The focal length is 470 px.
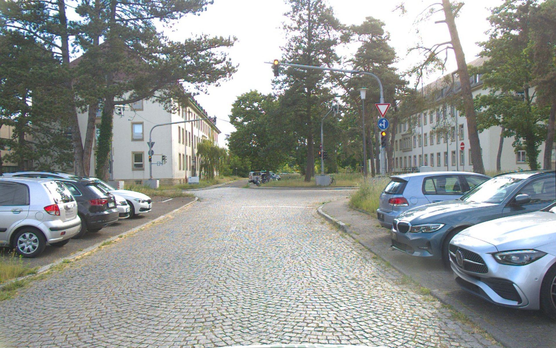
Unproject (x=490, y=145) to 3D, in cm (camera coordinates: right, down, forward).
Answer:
(2650, -313, 5960)

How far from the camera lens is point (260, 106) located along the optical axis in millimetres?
71411

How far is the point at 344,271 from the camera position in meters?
7.47

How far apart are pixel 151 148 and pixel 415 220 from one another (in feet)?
174

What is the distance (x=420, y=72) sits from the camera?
27.7 metres

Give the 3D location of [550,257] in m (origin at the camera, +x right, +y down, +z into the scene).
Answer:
(2.71, 0.83, 4.73)

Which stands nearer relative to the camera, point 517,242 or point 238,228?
point 517,242

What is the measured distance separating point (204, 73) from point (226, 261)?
23009 millimetres

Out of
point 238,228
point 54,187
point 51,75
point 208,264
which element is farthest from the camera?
point 51,75

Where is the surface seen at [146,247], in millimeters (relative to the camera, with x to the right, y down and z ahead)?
(-3019, 1624, 10410)

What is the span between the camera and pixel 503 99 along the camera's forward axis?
35.3m

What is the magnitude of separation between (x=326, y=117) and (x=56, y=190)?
126ft

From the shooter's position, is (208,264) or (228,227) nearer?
(208,264)

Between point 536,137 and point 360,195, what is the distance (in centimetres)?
2149

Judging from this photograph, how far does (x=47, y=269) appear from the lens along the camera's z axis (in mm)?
8271

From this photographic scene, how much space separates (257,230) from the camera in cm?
1295

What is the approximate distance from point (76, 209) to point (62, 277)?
9.48ft

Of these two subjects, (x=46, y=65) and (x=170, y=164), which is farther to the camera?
(x=170, y=164)

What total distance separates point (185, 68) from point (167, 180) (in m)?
31.0

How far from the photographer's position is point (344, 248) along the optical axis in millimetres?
9769

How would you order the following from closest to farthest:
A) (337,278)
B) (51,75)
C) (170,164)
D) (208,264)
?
(337,278), (208,264), (51,75), (170,164)

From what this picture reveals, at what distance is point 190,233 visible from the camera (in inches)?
497

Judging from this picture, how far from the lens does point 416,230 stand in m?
7.82
